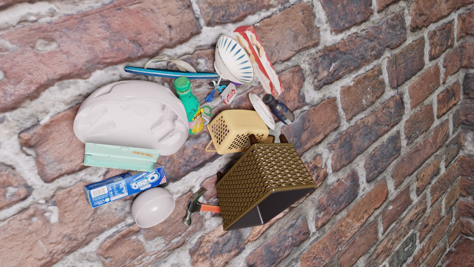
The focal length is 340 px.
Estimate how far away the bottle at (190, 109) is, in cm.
100.8
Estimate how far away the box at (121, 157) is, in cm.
91.2
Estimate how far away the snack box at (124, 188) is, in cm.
99.1
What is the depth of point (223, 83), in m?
1.15
